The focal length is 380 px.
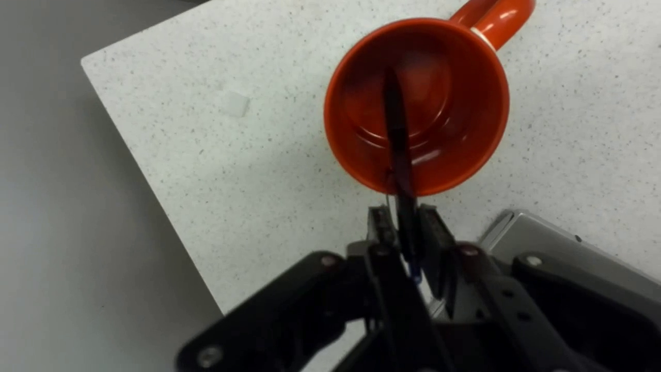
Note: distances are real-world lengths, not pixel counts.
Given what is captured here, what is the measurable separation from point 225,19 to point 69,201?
0.647ft

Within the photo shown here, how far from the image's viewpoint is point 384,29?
0.514 feet

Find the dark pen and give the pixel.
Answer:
[397, 139]

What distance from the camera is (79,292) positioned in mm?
298

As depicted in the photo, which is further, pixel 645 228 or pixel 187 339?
pixel 187 339

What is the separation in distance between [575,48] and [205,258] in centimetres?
31.6

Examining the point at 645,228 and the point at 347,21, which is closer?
the point at 347,21

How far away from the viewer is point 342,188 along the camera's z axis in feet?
0.958

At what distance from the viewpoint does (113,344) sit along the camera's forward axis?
1.029ft

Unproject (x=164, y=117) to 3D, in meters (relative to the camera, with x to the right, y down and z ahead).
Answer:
(-0.125, -0.053, 0.281)

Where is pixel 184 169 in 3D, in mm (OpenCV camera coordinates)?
(-115, -15, 296)

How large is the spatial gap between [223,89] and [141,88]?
0.061 metres

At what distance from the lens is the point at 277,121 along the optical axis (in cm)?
27.7

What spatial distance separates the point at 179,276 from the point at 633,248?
1.330ft

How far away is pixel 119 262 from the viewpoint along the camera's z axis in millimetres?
335

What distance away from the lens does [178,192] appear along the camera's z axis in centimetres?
30.5

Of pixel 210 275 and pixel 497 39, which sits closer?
pixel 497 39

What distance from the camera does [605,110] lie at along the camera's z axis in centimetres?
25.6
